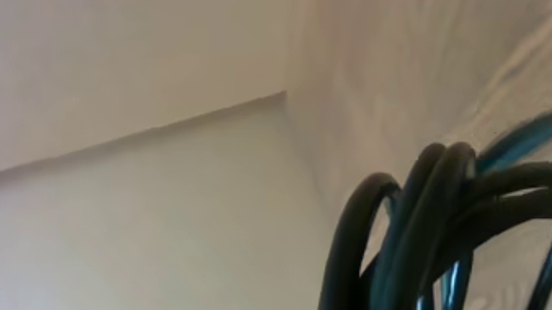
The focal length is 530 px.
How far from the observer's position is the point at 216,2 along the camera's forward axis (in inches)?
32.24

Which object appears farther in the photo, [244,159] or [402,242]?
[244,159]

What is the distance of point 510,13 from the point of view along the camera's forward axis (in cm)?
38.7

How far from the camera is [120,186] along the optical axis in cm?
109.9

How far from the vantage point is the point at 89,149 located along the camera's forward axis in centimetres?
112.4

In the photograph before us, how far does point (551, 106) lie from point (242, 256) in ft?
2.566

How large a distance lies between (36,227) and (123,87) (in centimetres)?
33.9

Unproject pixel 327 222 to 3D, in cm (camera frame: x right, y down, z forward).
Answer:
(10.9, 14.1, 109.8)

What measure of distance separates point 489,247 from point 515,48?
224mm

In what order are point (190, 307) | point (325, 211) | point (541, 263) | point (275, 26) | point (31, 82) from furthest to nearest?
point (325, 211), point (190, 307), point (275, 26), point (31, 82), point (541, 263)

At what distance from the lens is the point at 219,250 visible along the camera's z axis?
106.8 centimetres

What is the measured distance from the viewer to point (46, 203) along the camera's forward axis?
1077 mm

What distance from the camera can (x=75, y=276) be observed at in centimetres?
103.0

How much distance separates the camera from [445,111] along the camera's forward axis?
1.713ft

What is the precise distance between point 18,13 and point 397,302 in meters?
0.754

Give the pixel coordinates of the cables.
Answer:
[399,258]

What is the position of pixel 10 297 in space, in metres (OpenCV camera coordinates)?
(-0.464, 0.256, 1.007)

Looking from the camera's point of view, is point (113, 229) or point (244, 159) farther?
point (244, 159)
